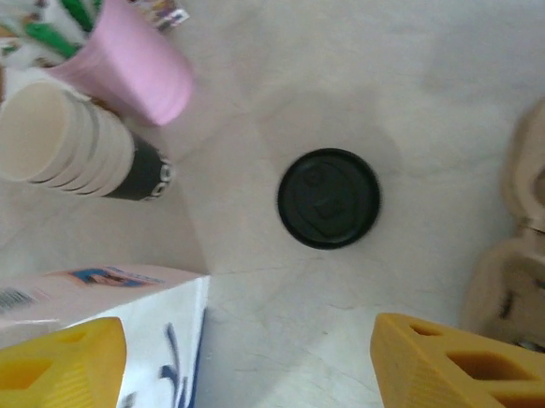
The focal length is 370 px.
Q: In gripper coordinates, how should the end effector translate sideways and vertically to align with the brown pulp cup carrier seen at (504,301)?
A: Right 19.2 cm, then down 11.5 cm
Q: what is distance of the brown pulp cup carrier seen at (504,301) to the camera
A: 26.9 cm
